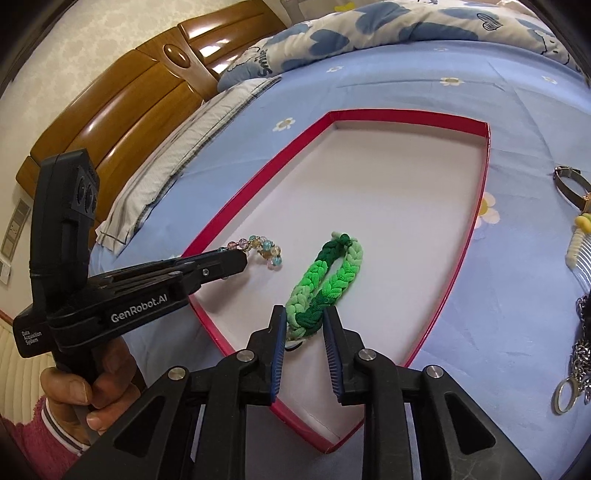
Prompt: Please give distance of the surface at (151, 95) from the surface at (255, 350). [centimeters] Tell me briefly.
Response: Looks like 109.3 centimetres.

Prompt: does the camera sit more than 11 centimetres from the surface at (321, 177)
Response: Yes.

Prompt: Estimate depth: the surface at (265, 261). [centimeters] Tell me briefly.
Response: About 19.5 centimetres from the camera.

Prompt: Could you check which is nearer to the camera, the surface at (233, 151) or the surface at (288, 83)? Tell me briefly.
Response: Closer: the surface at (233, 151)

Prompt: Depth of the surface at (225, 288) from the viewer (centimeters)? Answer in a sentence.
Response: It's roughly 19.7 centimetres from the lens.

Prompt: I'm trying to figure out if the surface at (255, 350) or the surface at (151, 95) is closer to the camera. Which? Tell me briefly.
Response: the surface at (255, 350)

